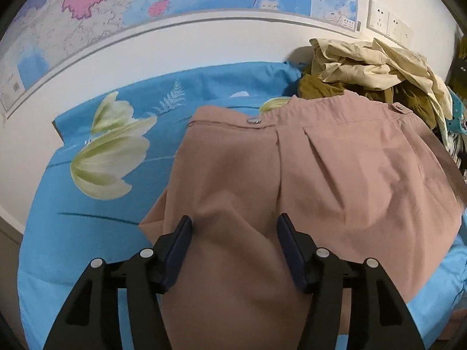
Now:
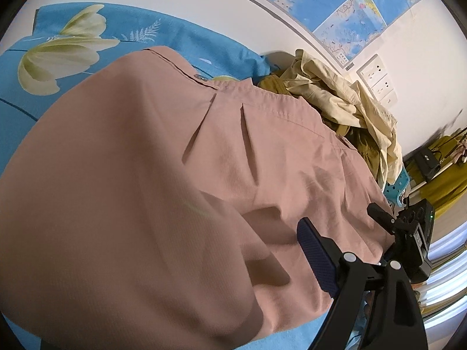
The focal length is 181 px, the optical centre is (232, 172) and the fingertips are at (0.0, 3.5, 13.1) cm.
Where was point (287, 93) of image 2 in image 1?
[329, 90]
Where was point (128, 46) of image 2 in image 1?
[167, 117]
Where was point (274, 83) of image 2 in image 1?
[311, 82]
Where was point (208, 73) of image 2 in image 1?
[253, 106]
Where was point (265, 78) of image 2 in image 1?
[301, 82]
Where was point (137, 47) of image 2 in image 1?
[176, 114]
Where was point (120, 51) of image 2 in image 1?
[164, 126]
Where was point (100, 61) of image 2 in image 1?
[152, 143]
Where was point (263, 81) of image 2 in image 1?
[301, 87]
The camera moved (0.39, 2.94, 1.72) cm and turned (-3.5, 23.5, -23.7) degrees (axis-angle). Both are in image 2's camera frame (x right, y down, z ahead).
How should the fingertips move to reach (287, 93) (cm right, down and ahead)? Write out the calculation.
Same point in image 1: (329, 90)
Lens distortion: too large to triangulate
Depth ≈ 29.4 cm
Right of the camera ≈ 9.9 cm
Down from the camera ≈ -14.3 cm
From the fingertips = (right, down, depth) - fingertips = (9.9, -14.3, 29.4) - (0.0, 3.5, 13.1) = (9.9, -17.8, 16.3) cm
Between the fingers? no
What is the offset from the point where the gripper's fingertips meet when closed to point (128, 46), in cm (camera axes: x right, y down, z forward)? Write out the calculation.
Same point in image 1: (167, 117)
Lens distortion: too large to triangulate
Depth ≈ 17.7 cm
Right of the camera ≈ -14.8 cm
Down from the camera ≈ -18.0 cm
From the fingertips = (right, down, depth) - fingertips = (-14.8, -18.0, 17.7) - (0.0, 3.5, 13.1) = (-14.8, -21.5, 4.6) cm
Between the fingers? no
